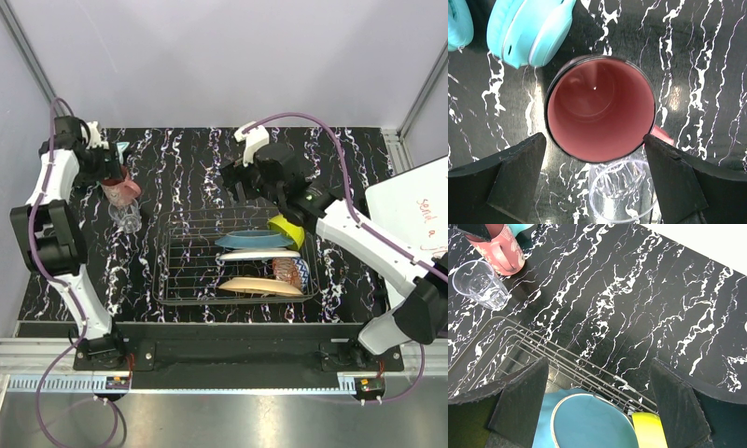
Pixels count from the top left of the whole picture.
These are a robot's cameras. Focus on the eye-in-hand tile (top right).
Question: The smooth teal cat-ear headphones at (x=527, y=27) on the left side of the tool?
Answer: Yep.

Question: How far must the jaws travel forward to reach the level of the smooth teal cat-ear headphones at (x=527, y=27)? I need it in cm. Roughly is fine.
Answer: Counting only the direction the gripper points, the smooth teal cat-ear headphones at (x=527, y=27) is ahead of the jaw tips by 7cm.

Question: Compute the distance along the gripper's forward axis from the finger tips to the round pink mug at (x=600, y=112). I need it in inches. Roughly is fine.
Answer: Along the tool axis, the round pink mug at (x=600, y=112) sits beyond the tool tip by 3in.

